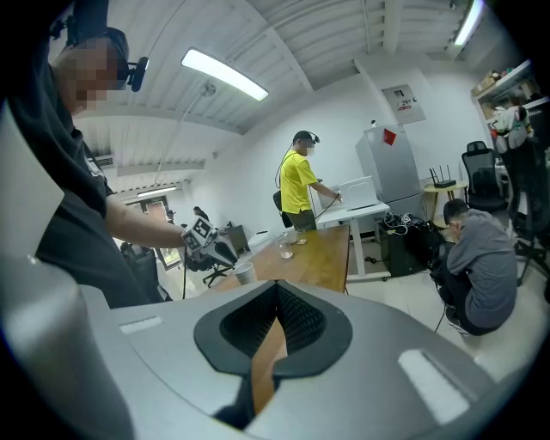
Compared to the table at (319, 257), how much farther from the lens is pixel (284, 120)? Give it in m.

1.53

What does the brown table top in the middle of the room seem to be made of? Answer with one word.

Wood

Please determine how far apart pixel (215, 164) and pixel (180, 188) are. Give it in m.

2.26

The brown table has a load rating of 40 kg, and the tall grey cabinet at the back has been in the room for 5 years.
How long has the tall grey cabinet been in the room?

The tall grey cabinet has been in the room for 5 years.

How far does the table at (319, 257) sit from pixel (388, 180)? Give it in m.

1.29

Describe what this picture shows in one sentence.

A fisheye view over a grey gripper shows a white-walled room with three people, one standing close by on the left, one in a yellow shirt standing at a white table, and one crouching on the right, along with a brown table, office chairs and a tall grey fridge-like cabinet.

